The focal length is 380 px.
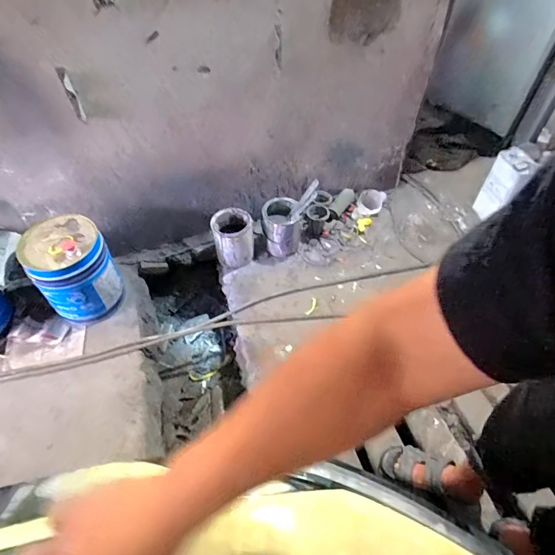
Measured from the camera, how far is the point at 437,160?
2.231 m

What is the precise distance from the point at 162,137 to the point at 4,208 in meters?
0.646

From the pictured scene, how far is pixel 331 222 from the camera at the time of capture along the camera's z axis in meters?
1.785

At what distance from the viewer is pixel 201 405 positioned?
1527 millimetres

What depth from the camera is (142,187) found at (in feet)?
4.910

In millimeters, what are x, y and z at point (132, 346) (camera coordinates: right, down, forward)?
(-554, 259, 1440)

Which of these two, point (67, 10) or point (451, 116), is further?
point (451, 116)

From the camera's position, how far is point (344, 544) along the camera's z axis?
391mm

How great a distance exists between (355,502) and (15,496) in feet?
1.258

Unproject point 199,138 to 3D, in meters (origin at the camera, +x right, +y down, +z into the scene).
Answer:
(-0.295, -0.523, 1.393)

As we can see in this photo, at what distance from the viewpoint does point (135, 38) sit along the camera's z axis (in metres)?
1.036

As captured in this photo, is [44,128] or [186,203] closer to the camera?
[44,128]

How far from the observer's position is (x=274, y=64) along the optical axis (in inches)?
50.33

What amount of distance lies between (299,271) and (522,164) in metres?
1.038

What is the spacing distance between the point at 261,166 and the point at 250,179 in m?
0.076

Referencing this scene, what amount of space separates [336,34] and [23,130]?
3.581 ft

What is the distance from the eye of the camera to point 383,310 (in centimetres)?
30.3

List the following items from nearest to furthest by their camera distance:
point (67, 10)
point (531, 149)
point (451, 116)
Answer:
point (67, 10), point (531, 149), point (451, 116)

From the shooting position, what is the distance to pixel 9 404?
1275 millimetres

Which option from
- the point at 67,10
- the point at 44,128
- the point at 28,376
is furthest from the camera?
the point at 28,376

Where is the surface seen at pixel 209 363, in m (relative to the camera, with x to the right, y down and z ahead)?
(-0.292, 0.363, 1.631)

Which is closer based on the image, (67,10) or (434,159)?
(67,10)

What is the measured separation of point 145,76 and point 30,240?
67.9cm
